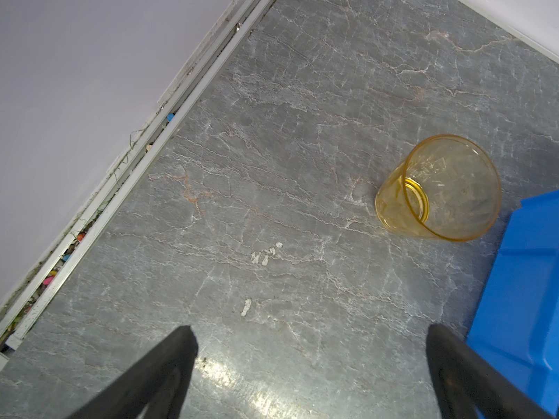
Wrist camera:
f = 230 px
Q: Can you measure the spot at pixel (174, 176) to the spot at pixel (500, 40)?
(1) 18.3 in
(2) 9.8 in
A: (1)
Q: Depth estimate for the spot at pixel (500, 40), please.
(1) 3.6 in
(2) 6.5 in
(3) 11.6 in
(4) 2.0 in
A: (3)
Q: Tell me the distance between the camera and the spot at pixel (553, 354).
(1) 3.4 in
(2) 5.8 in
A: (2)
